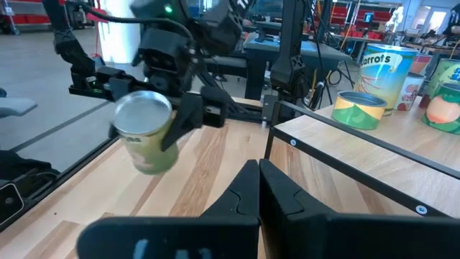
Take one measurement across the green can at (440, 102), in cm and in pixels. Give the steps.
Real size ≈ 6.4 cm
Opposite edges: (440, 85), (440, 129)
Size in the image = 129 - 85 = 44 px
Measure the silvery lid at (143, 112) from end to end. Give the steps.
Real size ≈ 6.2 cm
Opposite edges: (115, 112), (170, 112)
Size in the image = 170 - 115 = 55 px
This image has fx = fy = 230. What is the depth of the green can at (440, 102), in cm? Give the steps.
Depth = focal length × real size / size in the image = 230 × 6.4 / 44 = 33.5 cm
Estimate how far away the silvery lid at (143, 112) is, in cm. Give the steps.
Depth = focal length × real size / size in the image = 230 × 6.2 / 55 = 25.9 cm
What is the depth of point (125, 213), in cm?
33.5
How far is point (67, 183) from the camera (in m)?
0.376
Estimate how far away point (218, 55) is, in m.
0.418
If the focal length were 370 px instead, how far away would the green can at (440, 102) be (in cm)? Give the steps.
Depth = focal length × real size / size in the image = 370 × 6.4 / 44 = 53.8 cm
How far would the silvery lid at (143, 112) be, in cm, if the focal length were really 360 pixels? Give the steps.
Depth = focal length × real size / size in the image = 360 × 6.2 / 55 = 40.6 cm
